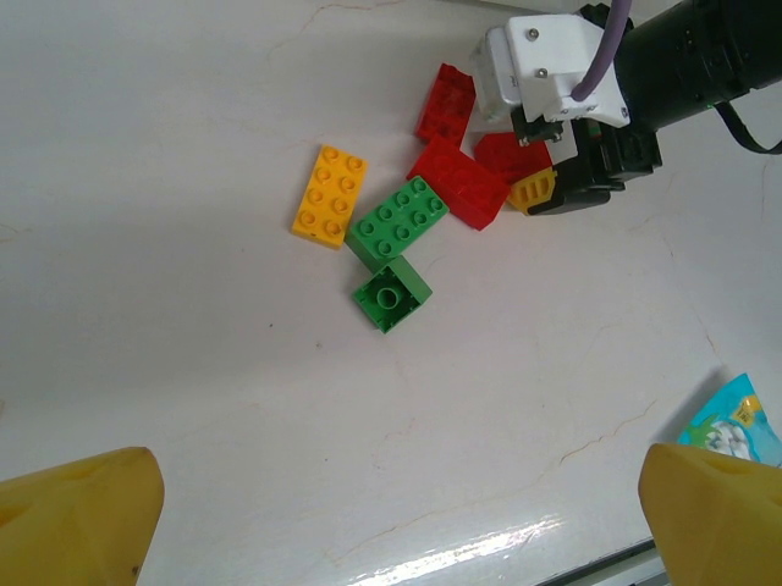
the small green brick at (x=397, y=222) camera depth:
0.299 m.
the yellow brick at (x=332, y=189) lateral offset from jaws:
Left 0.040 m.
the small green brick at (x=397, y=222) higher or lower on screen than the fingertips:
Higher.
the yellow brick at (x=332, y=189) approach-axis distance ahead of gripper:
0.229 m.
